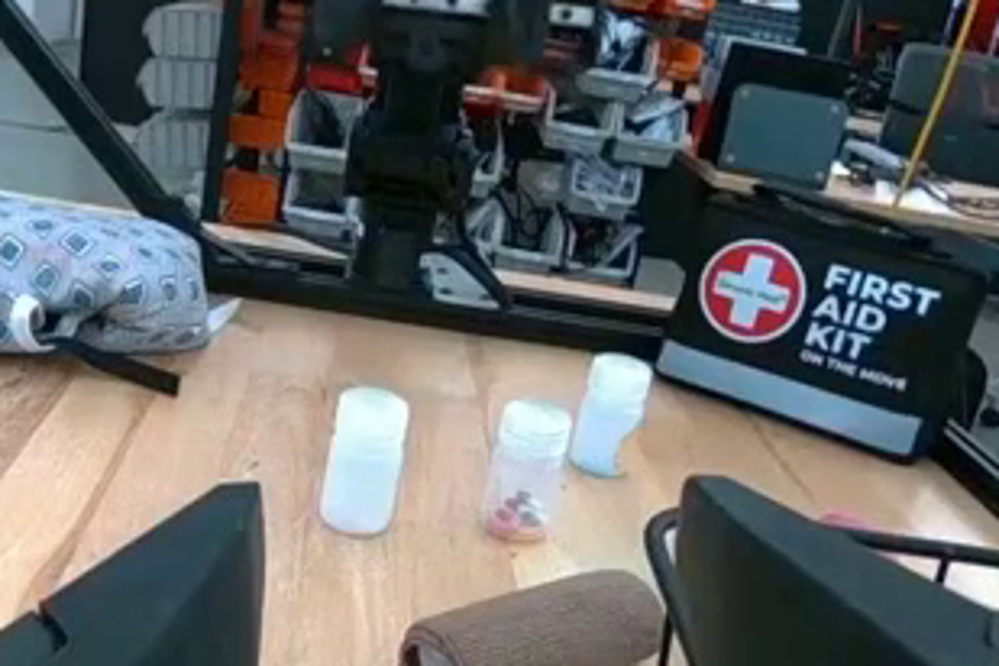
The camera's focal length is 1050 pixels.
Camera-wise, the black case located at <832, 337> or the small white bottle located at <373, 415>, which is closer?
small white bottle
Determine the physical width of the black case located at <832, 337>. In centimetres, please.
17.4
